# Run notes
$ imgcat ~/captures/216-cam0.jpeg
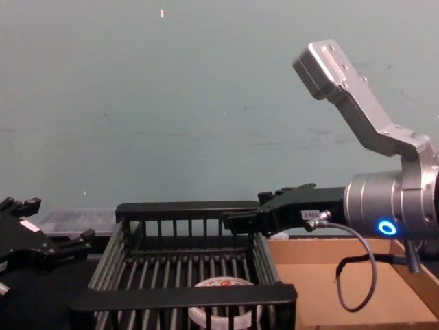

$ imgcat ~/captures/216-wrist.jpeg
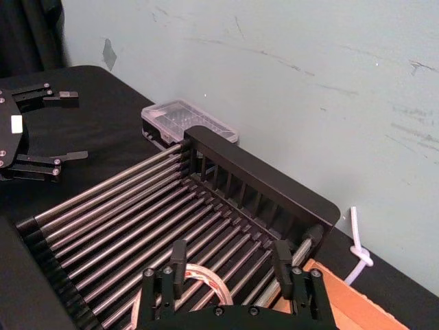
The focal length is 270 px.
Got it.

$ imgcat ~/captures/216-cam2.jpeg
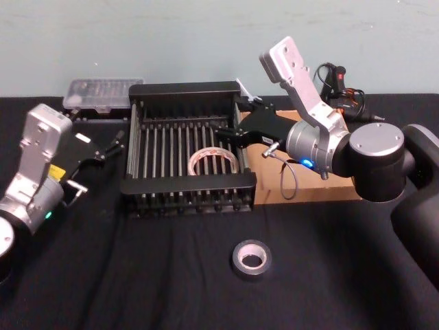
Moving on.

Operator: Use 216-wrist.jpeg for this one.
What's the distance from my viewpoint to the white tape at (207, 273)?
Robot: 27.6 centimetres
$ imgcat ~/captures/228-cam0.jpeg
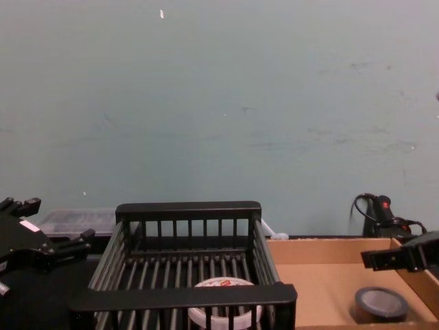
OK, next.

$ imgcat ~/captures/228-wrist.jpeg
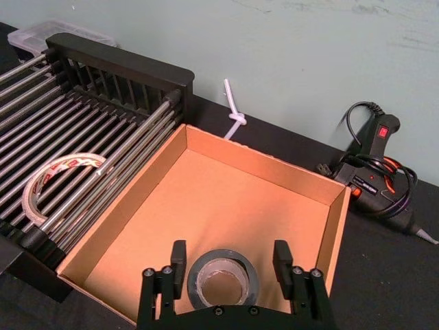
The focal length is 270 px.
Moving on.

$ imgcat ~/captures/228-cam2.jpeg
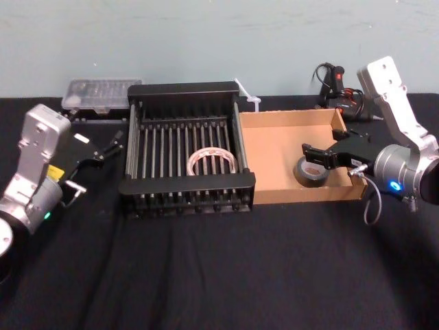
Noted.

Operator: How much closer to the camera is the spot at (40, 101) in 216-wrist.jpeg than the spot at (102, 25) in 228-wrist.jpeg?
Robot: 15.1 centimetres
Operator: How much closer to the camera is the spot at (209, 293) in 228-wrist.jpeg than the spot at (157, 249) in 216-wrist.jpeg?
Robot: 6.3 centimetres
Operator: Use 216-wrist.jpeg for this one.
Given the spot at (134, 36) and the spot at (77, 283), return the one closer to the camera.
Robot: the spot at (77, 283)
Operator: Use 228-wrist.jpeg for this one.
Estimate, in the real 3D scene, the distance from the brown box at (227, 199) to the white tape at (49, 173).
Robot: 19.8 centimetres
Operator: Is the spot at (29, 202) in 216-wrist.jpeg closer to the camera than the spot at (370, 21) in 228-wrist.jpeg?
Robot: no
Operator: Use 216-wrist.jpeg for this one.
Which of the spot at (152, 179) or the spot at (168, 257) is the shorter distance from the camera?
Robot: the spot at (168, 257)
